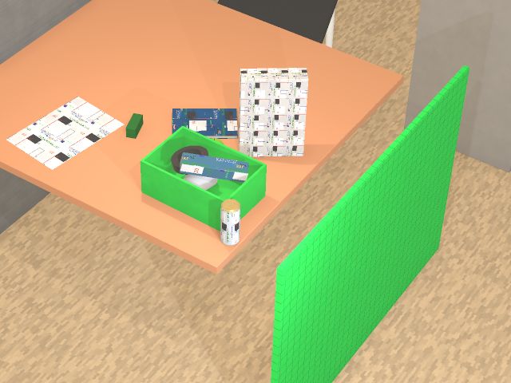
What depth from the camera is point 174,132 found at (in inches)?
143.05

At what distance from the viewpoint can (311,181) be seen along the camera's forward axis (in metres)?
4.710

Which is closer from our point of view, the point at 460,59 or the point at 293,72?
the point at 293,72

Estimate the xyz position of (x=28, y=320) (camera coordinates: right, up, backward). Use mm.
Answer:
(-757, -430, -4141)

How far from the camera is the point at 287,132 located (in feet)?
12.112

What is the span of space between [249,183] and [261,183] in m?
0.076

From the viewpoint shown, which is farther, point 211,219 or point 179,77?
point 179,77

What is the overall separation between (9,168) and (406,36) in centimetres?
233.0

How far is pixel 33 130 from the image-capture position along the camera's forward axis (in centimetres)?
381.5

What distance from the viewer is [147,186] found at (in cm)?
358.1

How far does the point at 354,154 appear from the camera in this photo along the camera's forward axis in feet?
15.871

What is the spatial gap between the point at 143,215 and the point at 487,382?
127.9 cm

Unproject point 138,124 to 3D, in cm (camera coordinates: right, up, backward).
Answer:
(-35.8, 20.4, -379.9)

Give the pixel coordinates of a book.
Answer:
(207, 121)

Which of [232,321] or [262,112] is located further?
[232,321]

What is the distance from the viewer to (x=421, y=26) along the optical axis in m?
4.622

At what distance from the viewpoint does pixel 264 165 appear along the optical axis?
11.593 ft

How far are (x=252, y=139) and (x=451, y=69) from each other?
1244 millimetres
